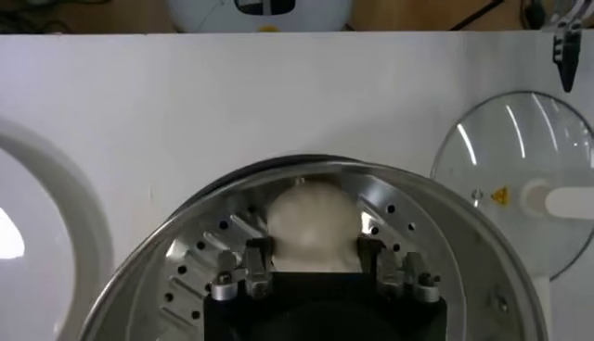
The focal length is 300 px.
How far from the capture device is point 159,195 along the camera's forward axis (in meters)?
0.362

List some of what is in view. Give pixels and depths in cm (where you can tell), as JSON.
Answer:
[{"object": "small yellow triangular warning sign", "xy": [500, 195], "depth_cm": 42.1}, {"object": "glass lid", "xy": [506, 148]}]

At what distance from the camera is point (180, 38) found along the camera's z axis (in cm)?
35.4

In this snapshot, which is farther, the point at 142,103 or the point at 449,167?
the point at 449,167

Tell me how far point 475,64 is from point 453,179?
0.162 metres

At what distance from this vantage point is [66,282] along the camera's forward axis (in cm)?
33.0

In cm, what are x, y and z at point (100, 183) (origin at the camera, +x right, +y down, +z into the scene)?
(-23.2, 1.4, 35.0)

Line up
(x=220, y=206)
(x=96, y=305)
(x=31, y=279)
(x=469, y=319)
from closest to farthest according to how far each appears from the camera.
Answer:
(x=96, y=305) < (x=220, y=206) < (x=469, y=319) < (x=31, y=279)

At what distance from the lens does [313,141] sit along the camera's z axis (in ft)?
1.272

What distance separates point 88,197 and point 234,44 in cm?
24.7

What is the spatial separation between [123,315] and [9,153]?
0.775 feet

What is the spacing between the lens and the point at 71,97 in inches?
13.33

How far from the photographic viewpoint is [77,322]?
0.355m

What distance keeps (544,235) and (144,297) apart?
1.758 feet

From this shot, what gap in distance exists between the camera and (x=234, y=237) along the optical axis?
232 millimetres

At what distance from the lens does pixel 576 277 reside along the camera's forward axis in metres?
0.470

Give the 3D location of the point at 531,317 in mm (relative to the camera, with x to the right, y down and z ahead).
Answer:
(153, 97, 200)

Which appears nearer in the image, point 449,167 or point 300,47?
point 300,47
